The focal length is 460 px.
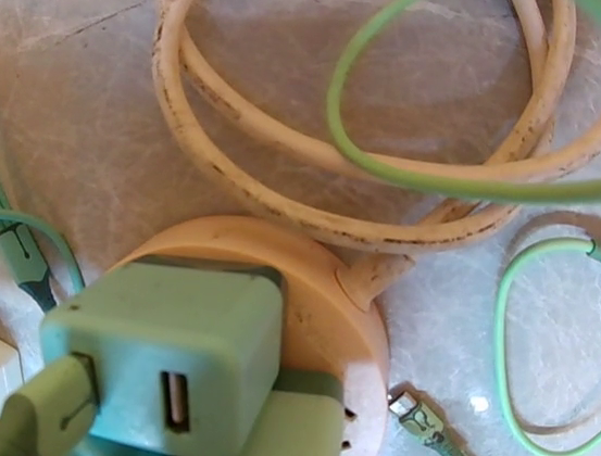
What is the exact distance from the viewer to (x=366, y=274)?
0.403ft

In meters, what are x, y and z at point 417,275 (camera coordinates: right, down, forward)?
(0.035, 0.014, 0.133)

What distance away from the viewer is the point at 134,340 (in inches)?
2.68

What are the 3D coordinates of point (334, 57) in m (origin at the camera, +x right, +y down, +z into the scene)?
(0.010, -0.047, 0.120)

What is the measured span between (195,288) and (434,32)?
0.302 feet

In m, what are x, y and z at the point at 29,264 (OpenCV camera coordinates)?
(-0.097, 0.011, 0.143)

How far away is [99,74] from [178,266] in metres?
0.078

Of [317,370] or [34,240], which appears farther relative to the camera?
[34,240]

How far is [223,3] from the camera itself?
12.0 cm

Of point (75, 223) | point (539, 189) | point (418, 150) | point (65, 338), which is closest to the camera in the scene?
point (65, 338)

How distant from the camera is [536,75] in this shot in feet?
0.358

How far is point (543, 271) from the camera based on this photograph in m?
0.127

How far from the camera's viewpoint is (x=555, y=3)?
4.01 inches

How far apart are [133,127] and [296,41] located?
5.6 cm

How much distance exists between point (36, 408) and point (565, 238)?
0.137 meters

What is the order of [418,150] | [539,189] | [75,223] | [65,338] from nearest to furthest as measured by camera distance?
[65,338] → [539,189] → [418,150] → [75,223]

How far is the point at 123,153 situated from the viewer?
136mm

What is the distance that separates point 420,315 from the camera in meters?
0.137

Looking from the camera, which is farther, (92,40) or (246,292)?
(92,40)

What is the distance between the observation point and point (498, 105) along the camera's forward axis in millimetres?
117

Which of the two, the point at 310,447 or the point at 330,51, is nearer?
the point at 310,447

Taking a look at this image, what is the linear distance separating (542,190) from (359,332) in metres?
0.058

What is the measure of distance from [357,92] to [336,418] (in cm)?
8.4
